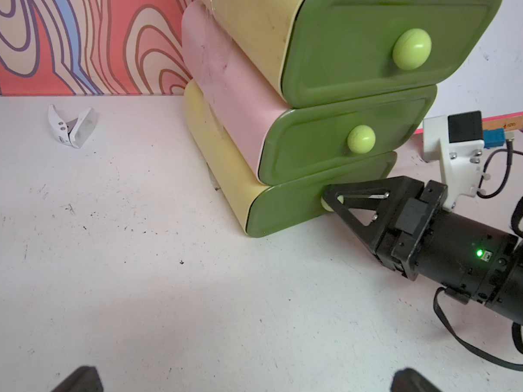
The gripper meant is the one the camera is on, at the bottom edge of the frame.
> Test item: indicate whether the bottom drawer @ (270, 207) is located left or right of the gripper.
right
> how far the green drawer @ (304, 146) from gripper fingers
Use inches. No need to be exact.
7
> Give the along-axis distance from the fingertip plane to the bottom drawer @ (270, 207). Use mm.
198
